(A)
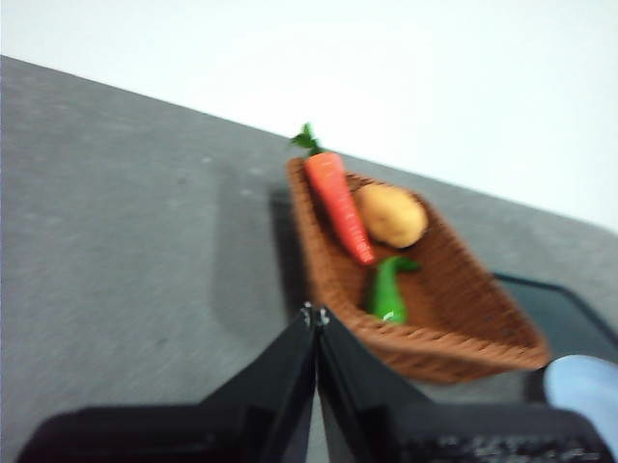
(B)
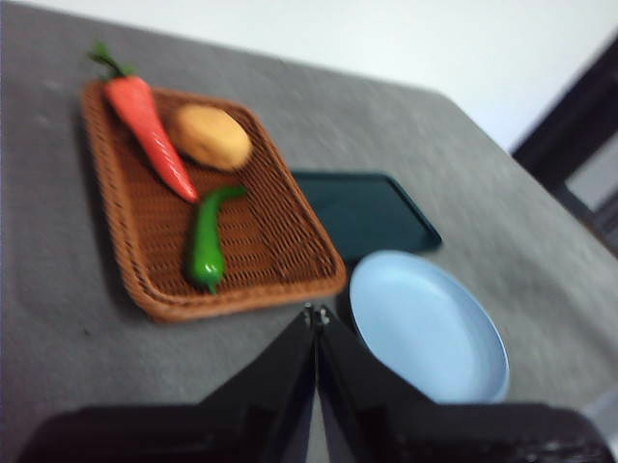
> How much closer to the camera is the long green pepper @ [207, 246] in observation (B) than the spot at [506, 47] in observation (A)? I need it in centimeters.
38.0 centimetres
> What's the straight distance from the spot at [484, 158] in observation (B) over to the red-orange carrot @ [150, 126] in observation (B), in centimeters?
77.3 centimetres
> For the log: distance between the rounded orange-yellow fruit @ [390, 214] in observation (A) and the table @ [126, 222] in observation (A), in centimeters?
26.8 centimetres
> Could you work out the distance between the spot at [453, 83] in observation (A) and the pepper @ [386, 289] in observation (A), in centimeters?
55.2 centimetres
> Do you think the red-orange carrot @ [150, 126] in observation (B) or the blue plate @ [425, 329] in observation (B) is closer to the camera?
The red-orange carrot
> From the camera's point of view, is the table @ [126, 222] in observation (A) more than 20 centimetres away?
Yes
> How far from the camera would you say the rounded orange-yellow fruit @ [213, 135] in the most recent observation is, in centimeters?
46.8 centimetres
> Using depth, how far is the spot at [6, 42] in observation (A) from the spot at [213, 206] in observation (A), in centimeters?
42.1 centimetres
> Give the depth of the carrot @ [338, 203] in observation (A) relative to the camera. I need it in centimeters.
46.4 centimetres
